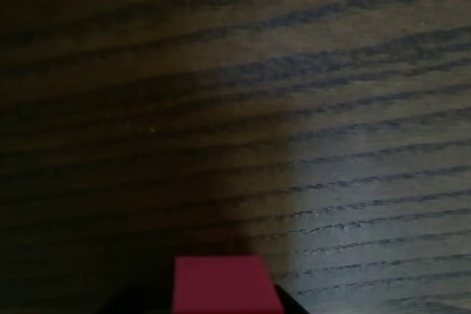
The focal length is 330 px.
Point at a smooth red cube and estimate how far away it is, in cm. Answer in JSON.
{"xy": [227, 311], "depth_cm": 7.5}
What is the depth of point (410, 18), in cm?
8.9
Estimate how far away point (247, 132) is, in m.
0.094
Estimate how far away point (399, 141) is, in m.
0.096
